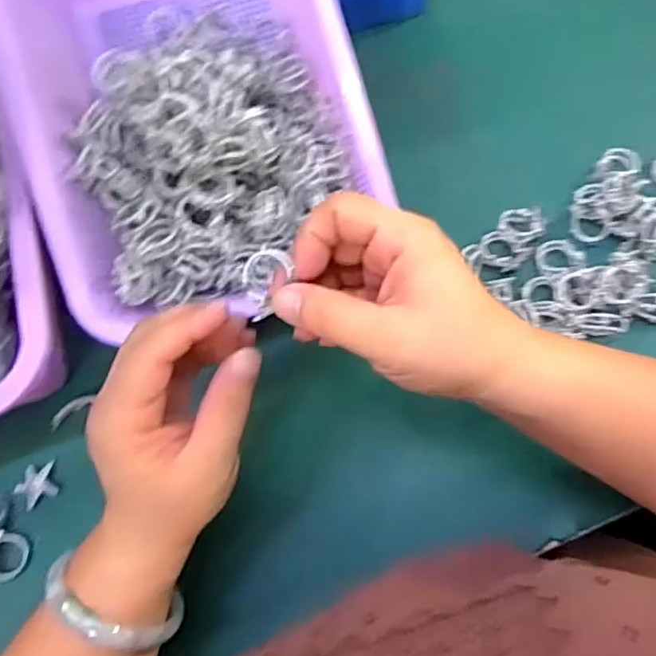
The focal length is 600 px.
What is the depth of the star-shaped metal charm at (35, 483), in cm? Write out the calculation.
Edges: (12, 494), (54, 469)
Real size ≈ 3.0 cm
Size in the image = sqrt((54 - 12)^2 + (494 - 469)^2) = 49 px
Distance from the camera = focal length * real size / size in the image = 600 * 3.0 / 49 = 36.7 cm
